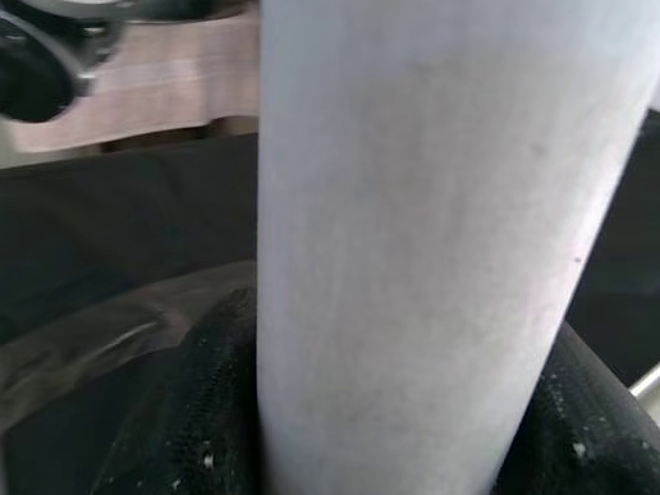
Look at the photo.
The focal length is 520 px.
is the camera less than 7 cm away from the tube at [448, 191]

Yes

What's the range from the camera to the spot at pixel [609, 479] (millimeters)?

The camera is 57 mm from the spot at pixel [609, 479].

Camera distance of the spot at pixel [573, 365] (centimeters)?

Depth: 6.5 cm.

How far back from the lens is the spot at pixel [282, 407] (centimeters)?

Looks like 6.2 cm.

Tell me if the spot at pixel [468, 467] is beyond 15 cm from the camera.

No

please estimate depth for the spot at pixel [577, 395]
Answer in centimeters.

Maybe 6.2 cm.

